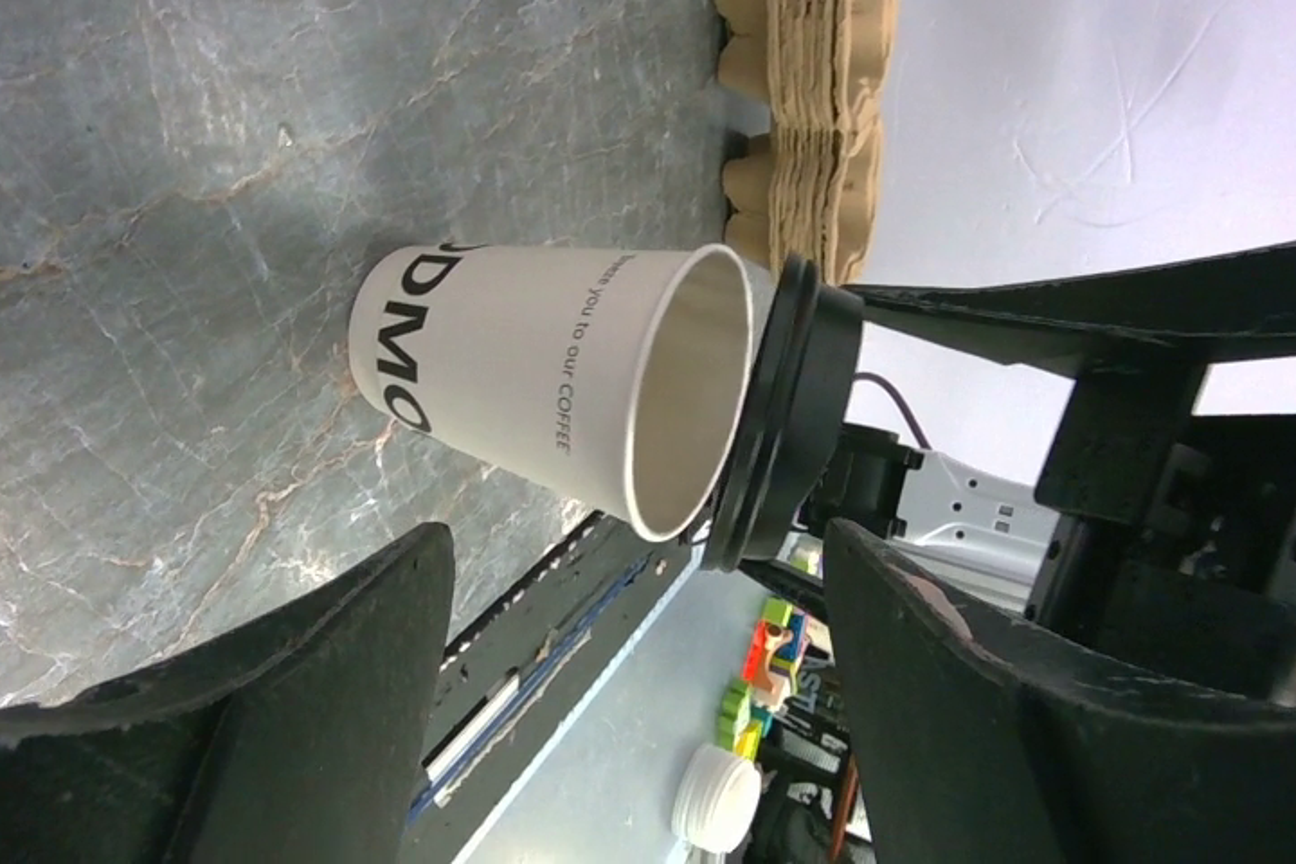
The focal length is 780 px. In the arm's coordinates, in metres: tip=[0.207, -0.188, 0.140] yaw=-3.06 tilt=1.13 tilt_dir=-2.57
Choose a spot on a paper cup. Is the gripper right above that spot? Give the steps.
Paper cup: at (555, 355)
Where the gripper would land: (190, 406)
Offset right in the picture ≈ 0.050 m
Offset up in the picture ≈ 0.012 m
Picture right, in the arm's axes = (cos(yaw), sin(yaw)) = (cos(-3.06), sin(-3.06)) = (-0.997, -0.082)
Picture up, in the arm's axes = (-sin(yaw), cos(yaw)) = (0.082, -0.997)
Move = offset right * picture right + offset up * picture up = 0.050 * (-0.997, -0.082) + 0.012 * (0.082, -0.997) = (-0.049, -0.016) m
Goal = tip + move = (0.207, -0.188) + (-0.049, -0.016) = (0.158, -0.204) m
Distance to move = sqrt((-0.049)^2 + (-0.016)^2) = 0.052 m
Lined up (within 0.02 m)? 0.052 >= 0.02, so no
